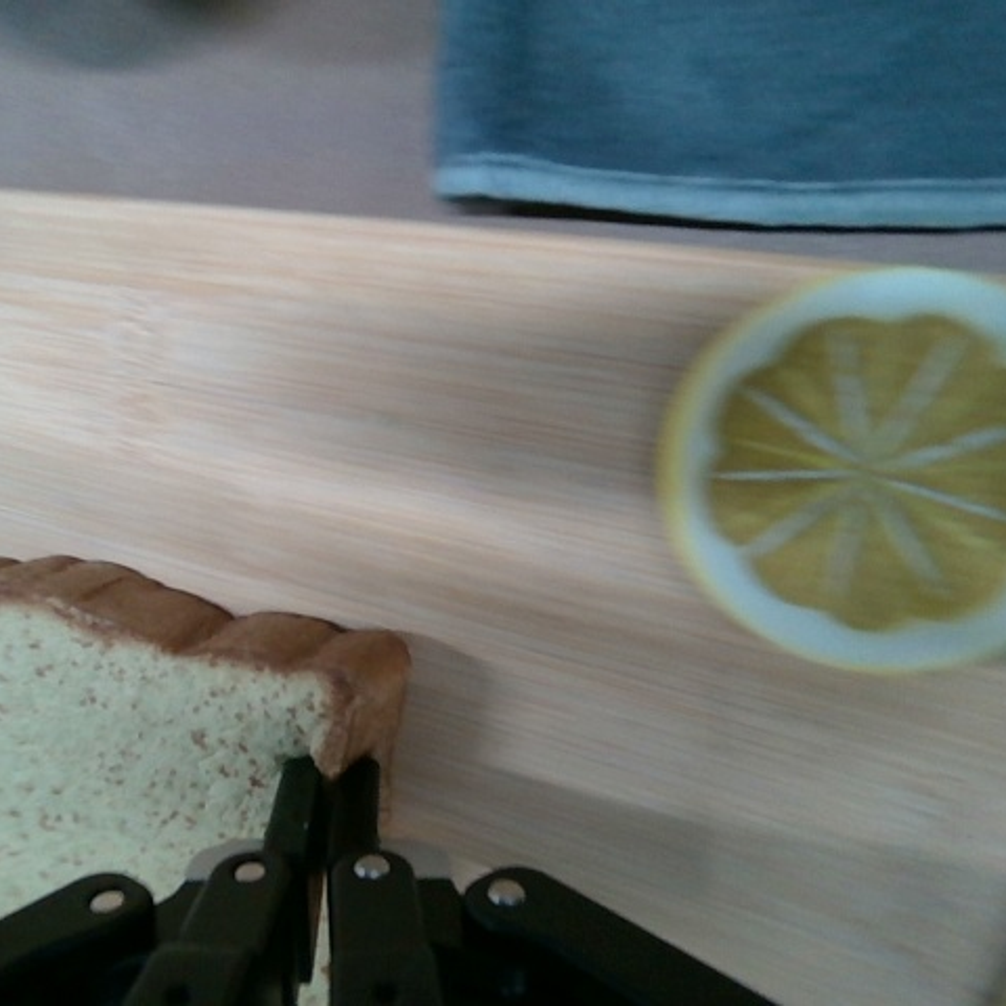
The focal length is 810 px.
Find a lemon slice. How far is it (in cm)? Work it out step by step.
Pixel: (858, 466)
Opposite edges: (855, 275), (855, 667)
Size in the image = 667 - 275 = 392 px
Actual size ≈ 5.9 cm
Distance from the camera = focal length × actual size / size in the image = 810 × 5.9 / 392 = 12.2 cm
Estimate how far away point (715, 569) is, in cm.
13.0
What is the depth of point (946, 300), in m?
0.108
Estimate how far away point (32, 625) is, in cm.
16.8
